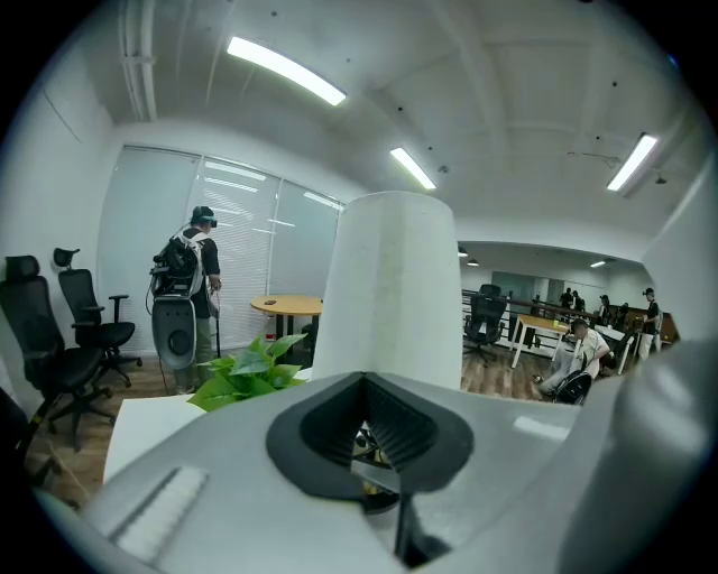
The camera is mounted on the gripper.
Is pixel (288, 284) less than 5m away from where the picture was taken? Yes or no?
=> Yes
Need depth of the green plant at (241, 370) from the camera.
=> About 0.2m
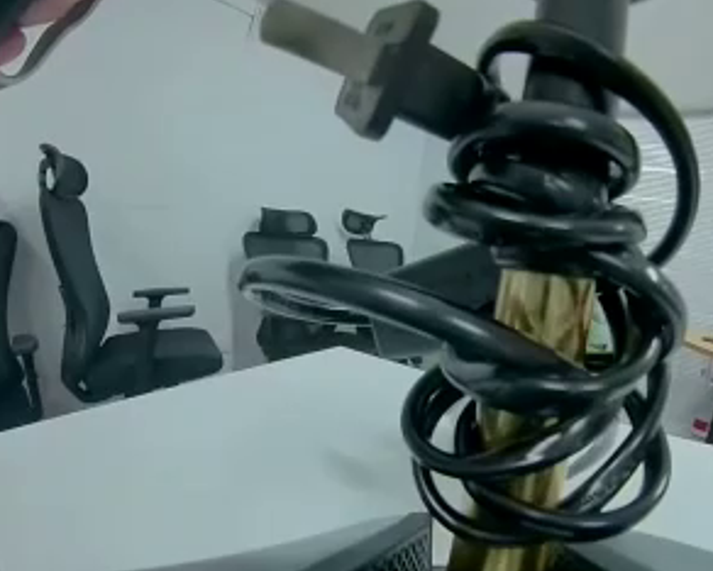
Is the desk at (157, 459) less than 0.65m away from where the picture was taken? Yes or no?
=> Yes
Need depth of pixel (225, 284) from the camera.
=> About 2.0m
